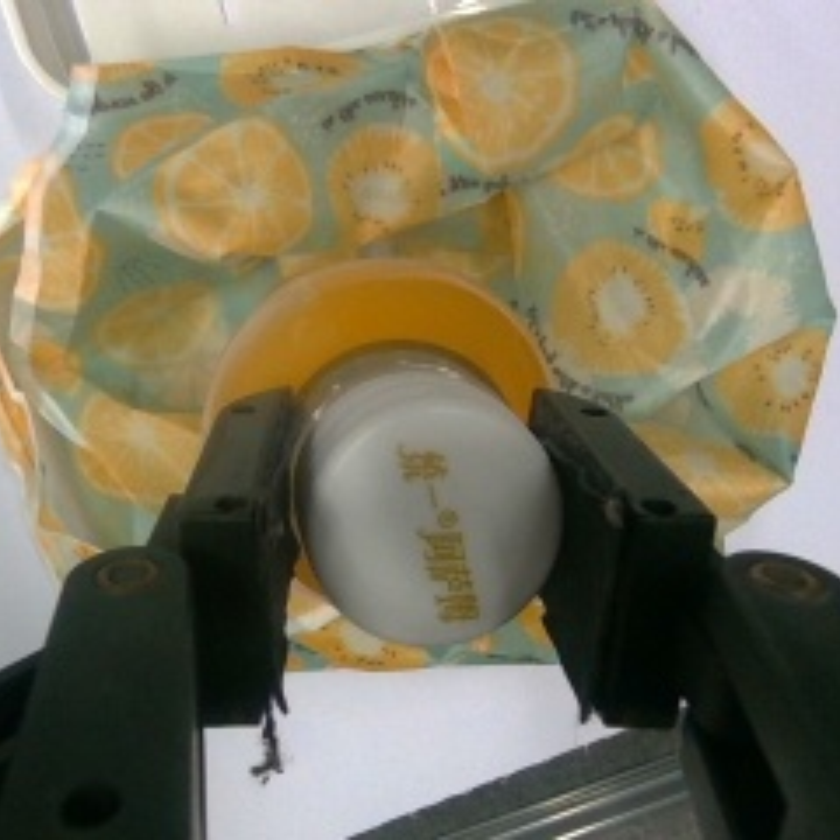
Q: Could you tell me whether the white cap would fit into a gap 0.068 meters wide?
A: yes
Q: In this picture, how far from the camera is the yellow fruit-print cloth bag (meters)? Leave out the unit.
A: 0.248
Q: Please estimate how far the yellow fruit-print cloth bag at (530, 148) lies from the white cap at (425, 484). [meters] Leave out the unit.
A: 0.195
